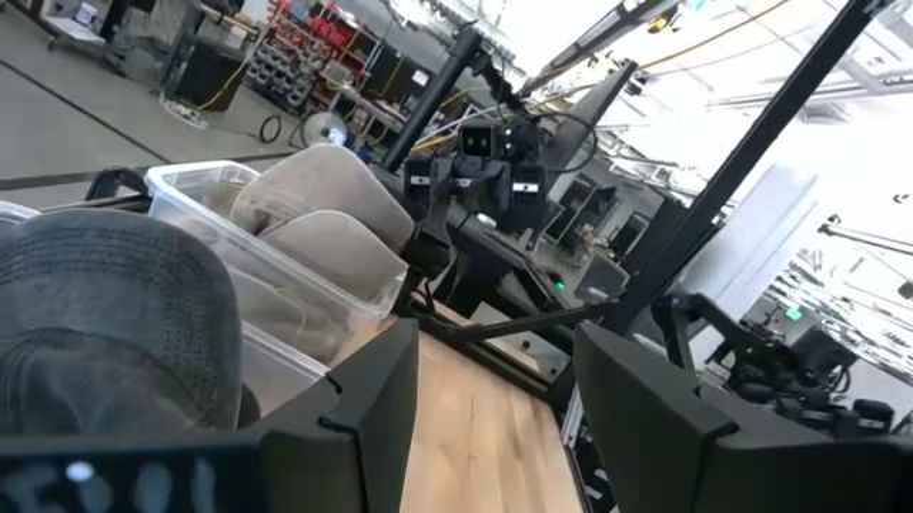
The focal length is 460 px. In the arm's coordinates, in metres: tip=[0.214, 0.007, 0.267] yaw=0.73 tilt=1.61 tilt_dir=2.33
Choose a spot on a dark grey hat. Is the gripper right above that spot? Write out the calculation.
Dark grey hat: pixel (116, 328)
Spot straight below the gripper: below the picture
Offset right in the picture ≈ -0.127 m
Offset up in the picture ≈ 0.107 m
Picture right, in the arm's axes = (cos(yaw), sin(yaw)) = (cos(0.73), sin(0.73)) = (0.745, 0.667)
Picture up, in the arm's axes = (-sin(yaw), cos(yaw)) = (-0.667, 0.745)
Move = offset right · picture right + offset up · picture up = -0.127 · (0.745, 0.667) + 0.107 · (-0.667, 0.745) = (-0.166, -0.005) m
Goal = tip + move = (0.214, 0.007) + (-0.166, -0.005) = (0.048, 0.002) m
Length of the move = √((-0.166)² + (-0.005)²) = 0.166 m
Lined up (within 0.02 m)? 0.166 ≥ 0.02, so no
